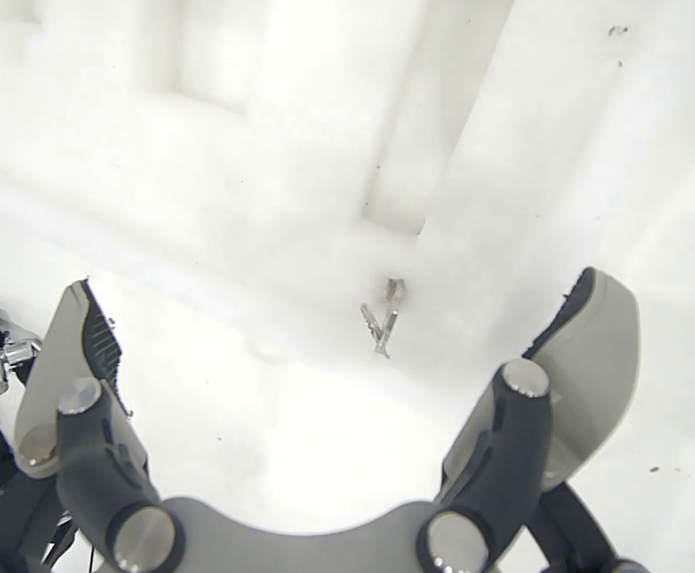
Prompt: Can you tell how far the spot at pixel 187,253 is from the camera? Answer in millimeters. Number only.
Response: 169

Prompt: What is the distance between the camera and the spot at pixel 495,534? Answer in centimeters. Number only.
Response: 6.5

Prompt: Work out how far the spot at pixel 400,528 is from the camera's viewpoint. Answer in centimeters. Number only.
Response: 6.3

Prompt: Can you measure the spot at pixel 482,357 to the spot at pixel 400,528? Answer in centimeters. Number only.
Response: 10.0

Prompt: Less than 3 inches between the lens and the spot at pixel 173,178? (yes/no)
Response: No.

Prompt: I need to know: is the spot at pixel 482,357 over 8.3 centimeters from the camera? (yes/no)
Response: Yes.

